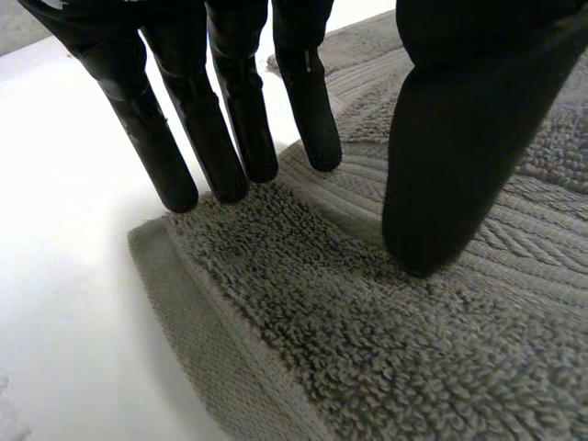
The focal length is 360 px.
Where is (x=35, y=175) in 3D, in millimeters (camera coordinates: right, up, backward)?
(-192, 35, -264)

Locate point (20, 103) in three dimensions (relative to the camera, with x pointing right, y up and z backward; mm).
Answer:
(-277, 122, -361)

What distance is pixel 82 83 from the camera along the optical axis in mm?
370

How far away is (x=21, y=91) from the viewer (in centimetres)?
38.4

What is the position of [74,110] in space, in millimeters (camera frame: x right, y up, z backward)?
(-201, 103, -327)

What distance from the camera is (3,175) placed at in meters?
0.269

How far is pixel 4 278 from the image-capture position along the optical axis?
20.1cm

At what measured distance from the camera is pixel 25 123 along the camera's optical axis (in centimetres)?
32.6

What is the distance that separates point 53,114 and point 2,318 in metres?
0.220

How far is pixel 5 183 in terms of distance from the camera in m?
0.261

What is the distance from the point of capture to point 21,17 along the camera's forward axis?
50.8 cm

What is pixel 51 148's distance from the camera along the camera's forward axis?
11.33 inches

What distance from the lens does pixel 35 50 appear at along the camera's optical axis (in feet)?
1.609
